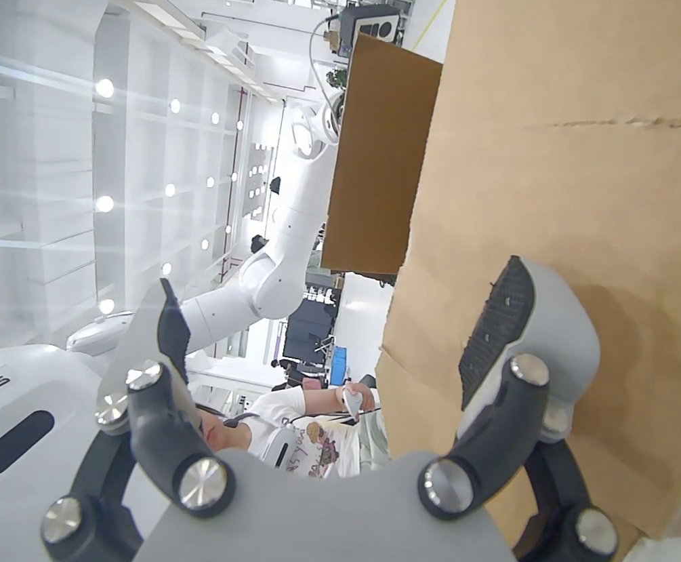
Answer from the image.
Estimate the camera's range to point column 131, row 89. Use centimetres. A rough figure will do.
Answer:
Point column 131, row 89 sits about 459 centimetres away.
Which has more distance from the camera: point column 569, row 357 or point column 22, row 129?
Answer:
That's point column 22, row 129.
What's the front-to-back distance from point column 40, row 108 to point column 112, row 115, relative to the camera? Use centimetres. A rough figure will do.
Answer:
About 83 centimetres further away.
